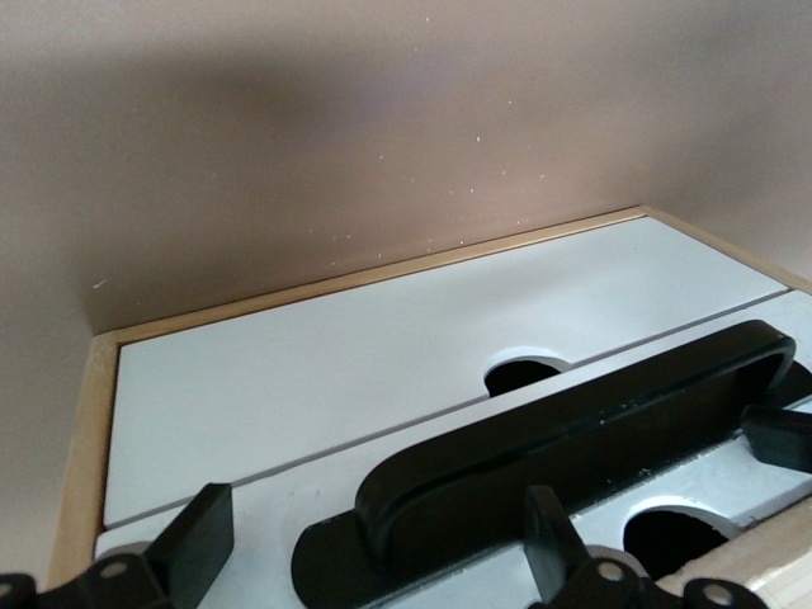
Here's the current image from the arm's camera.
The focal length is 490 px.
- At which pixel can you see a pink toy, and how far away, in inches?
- No pink toy in this image
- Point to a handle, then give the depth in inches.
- [570, 432], 6 inches
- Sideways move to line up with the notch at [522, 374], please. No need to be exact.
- Right: 2 inches
